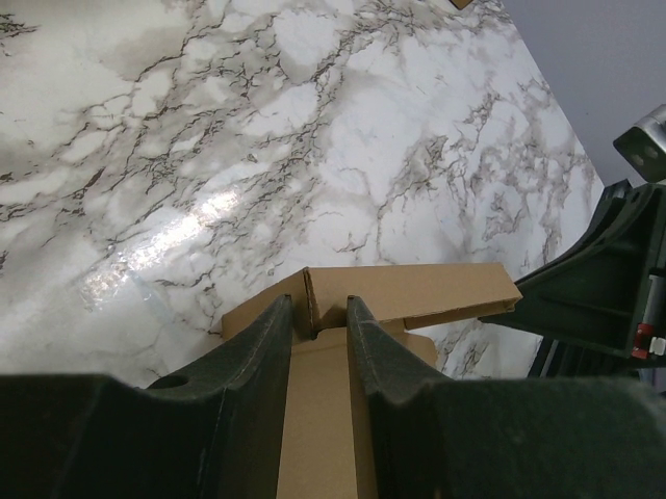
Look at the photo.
Sideways distance, fingertips to the box at column 408, row 296?
1: left 37 millimeters
2: right 37 millimeters
2
How far is it, along the gripper's heading, from the fingertips to the box at column 408, row 296 (millimetres)?
16 millimeters.
